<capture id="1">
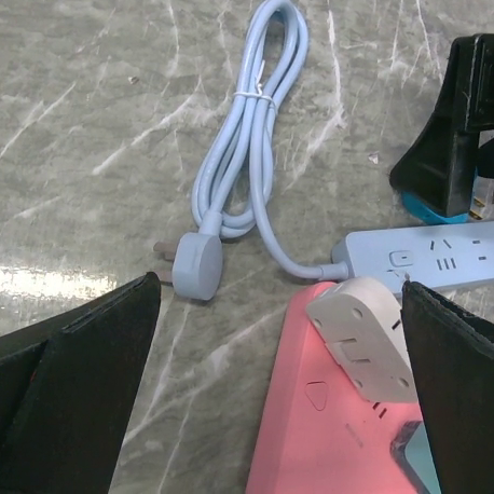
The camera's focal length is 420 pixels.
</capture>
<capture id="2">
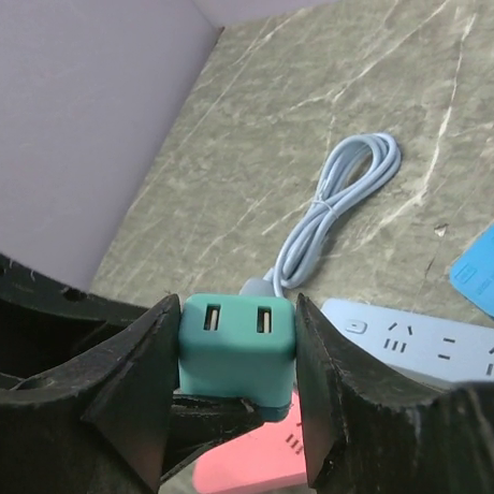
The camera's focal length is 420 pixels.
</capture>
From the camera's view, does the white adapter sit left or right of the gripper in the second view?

right

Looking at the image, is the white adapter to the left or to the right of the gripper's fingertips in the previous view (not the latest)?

right

